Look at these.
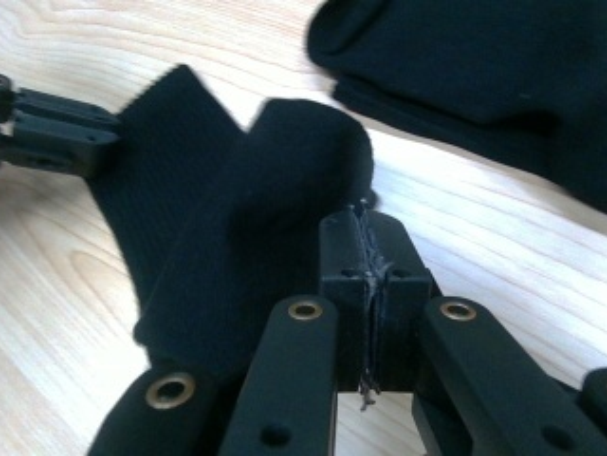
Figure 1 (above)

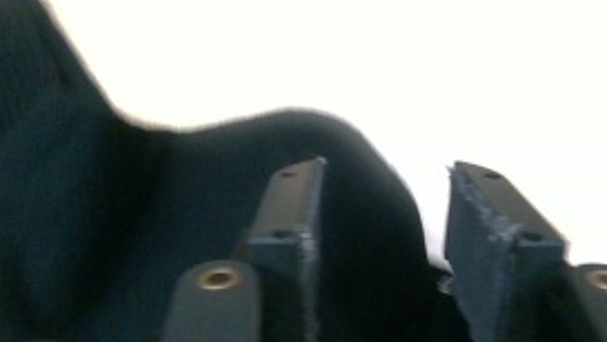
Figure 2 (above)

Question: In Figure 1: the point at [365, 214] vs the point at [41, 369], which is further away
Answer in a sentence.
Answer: Given the point at [365, 214] and the point at [41, 369], the farther one from the lens is the point at [41, 369].

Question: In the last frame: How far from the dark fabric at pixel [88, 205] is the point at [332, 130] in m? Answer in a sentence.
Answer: In the real scene, the point at [332, 130] and the dark fabric at pixel [88, 205] are separated by 0.071 m, point to point.

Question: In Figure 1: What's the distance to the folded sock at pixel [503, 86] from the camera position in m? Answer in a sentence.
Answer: The photo places the folded sock at pixel [503, 86] at a depth of 0.147 m.

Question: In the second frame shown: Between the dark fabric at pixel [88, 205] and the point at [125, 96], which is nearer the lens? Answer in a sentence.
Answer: Between the point at [125, 96] and the dark fabric at pixel [88, 205], the one closer to the camera is the dark fabric at pixel [88, 205].

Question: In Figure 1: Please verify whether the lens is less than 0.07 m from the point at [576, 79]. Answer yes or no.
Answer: no

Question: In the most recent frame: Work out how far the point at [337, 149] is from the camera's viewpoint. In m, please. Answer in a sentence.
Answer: Measured from the camera, the point at [337, 149] is 0.123 m away.

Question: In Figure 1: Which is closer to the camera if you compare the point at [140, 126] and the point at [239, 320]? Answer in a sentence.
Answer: Looking at the point at [140, 126] and the point at [239, 320], what sits nearer the lens is the point at [239, 320].

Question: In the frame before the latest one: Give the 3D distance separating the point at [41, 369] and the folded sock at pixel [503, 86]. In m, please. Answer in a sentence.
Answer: The Euclidean distance from the point at [41, 369] to the folded sock at pixel [503, 86] measures 0.207 m.

